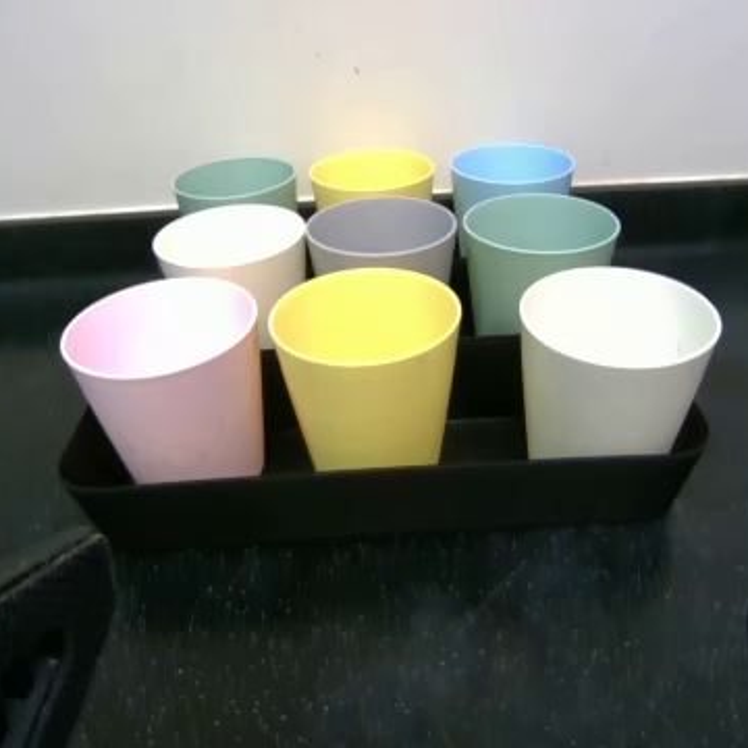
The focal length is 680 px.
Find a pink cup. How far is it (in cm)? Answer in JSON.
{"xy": [158, 345], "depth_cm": 30.0}
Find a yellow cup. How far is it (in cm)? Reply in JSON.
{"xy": [362, 323], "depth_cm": 30.3}
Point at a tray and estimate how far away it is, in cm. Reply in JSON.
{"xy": [487, 489], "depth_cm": 27.1}
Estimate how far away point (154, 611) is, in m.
0.264
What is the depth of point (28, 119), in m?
0.474
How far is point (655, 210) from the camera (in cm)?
50.3
